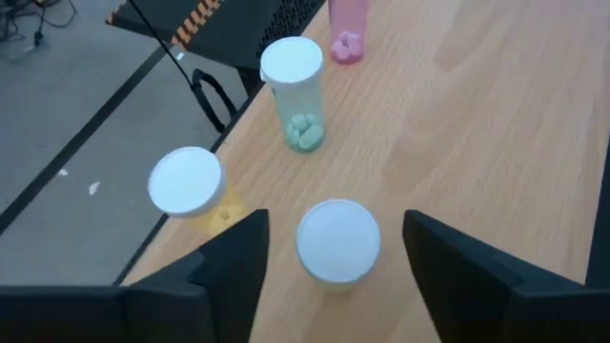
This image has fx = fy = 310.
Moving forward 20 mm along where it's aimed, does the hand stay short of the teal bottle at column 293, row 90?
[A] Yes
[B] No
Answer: [A]
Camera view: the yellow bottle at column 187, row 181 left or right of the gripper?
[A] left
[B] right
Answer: [A]
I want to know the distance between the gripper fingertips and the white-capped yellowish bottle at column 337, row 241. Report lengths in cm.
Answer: 1.5 cm
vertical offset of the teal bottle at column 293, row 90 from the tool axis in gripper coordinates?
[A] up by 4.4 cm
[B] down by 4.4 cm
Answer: [A]
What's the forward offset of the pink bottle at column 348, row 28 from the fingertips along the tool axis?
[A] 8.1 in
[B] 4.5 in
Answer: [B]
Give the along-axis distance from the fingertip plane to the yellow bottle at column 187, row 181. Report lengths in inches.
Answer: 0.2 in
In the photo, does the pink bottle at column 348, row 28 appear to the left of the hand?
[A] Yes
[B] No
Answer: [B]
